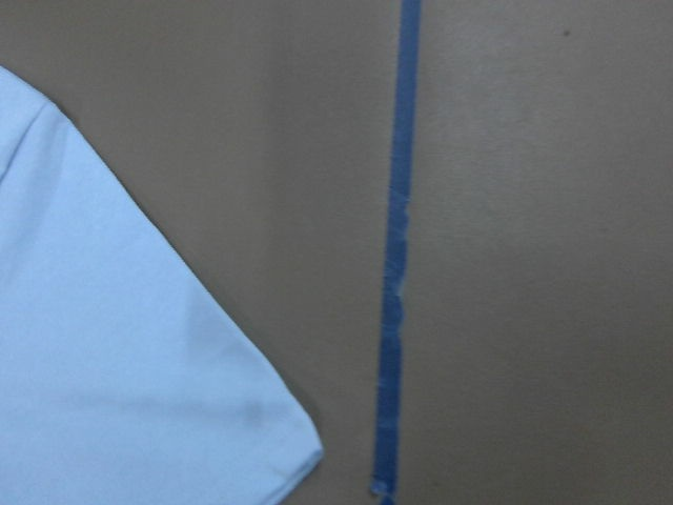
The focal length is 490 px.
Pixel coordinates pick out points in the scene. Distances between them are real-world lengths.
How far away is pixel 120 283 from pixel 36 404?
0.07 meters

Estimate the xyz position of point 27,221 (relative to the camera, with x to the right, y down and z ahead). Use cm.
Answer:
(-16.0, -1.5, 25.1)

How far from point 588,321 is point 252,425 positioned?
0.15 metres

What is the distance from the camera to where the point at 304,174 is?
0.787 ft

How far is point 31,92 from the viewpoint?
27.1 centimetres

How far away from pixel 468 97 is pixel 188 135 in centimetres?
14.3

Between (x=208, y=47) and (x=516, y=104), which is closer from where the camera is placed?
(x=516, y=104)

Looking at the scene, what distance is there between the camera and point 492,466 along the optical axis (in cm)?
19.8

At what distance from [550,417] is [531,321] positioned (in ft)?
0.13

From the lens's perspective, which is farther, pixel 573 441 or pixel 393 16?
pixel 393 16

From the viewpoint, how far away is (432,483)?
0.656ft

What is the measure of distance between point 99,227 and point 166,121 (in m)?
0.07

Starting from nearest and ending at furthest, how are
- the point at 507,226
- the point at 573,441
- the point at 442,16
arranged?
1. the point at 573,441
2. the point at 507,226
3. the point at 442,16

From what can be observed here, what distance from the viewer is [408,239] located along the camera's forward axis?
0.23m

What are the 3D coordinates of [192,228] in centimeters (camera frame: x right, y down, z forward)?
(-7.2, -1.1, 24.2)

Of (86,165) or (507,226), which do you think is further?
(86,165)

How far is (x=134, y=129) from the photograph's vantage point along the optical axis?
0.26 m

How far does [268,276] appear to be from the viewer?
0.23 meters

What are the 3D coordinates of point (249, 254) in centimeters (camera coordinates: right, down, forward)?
(-4.3, 0.2, 23.5)

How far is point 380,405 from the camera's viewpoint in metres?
0.21

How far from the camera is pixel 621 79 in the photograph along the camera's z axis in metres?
0.23

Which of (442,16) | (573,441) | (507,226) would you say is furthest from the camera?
(442,16)

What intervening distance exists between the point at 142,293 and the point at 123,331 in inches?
0.80
